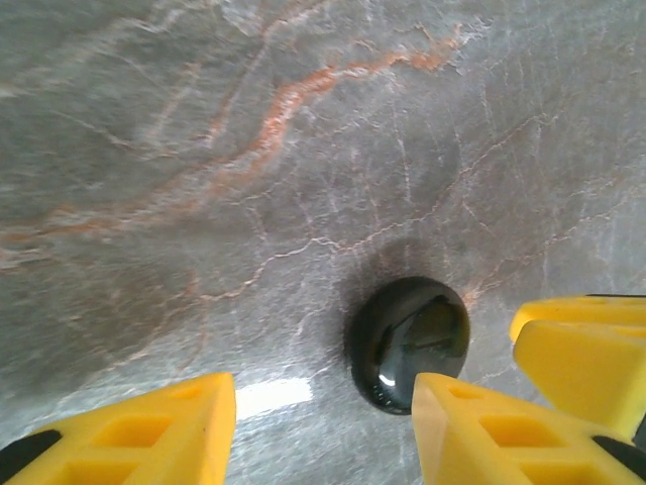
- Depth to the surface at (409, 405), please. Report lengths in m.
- Approx. 0.132 meters
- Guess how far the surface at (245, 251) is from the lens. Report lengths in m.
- Approx. 0.112 meters
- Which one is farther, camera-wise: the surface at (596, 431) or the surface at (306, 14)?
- The surface at (306, 14)
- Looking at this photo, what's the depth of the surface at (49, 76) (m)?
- Approx. 0.081 meters
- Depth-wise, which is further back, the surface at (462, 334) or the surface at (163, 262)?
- The surface at (462, 334)
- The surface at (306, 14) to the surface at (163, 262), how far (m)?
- Approx. 0.076 meters
